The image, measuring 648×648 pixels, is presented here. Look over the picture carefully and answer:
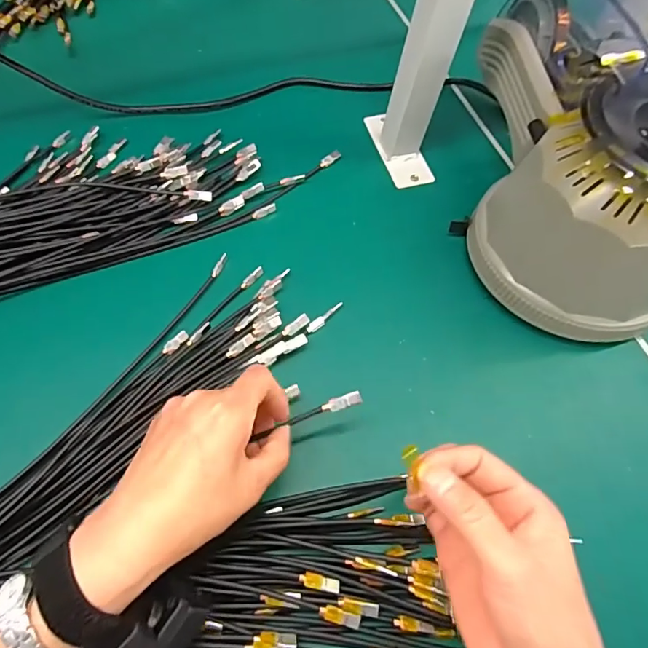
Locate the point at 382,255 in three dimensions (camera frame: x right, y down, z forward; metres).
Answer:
(0.049, -0.062, 0.438)

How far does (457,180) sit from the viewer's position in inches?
18.94

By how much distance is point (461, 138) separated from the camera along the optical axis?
51.2 cm

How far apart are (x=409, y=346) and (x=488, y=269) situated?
0.298 ft

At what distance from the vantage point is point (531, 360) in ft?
1.314

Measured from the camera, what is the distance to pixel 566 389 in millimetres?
393

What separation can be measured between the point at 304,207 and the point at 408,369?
17.8 cm

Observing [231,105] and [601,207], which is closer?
[601,207]

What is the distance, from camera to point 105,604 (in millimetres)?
219

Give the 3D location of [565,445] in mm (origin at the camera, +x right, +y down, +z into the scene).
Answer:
(168, 86, 376)

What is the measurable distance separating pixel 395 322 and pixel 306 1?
0.461m

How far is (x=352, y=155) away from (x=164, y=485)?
1.202 ft

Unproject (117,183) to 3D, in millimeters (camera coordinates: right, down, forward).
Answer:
(-186, -127, 412)

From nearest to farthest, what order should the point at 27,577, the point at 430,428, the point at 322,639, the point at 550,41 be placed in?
the point at 27,577, the point at 322,639, the point at 430,428, the point at 550,41

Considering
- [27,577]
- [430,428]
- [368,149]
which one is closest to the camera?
[27,577]

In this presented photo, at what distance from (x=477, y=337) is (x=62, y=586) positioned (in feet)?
1.064

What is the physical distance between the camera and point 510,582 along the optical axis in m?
0.226

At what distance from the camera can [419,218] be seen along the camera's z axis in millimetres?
459

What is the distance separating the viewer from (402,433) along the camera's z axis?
14.86 inches

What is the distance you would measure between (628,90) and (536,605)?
1.048 feet

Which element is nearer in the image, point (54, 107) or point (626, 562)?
point (626, 562)

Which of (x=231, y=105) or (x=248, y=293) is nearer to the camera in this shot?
(x=248, y=293)

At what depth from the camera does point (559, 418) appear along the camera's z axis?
1.252 ft
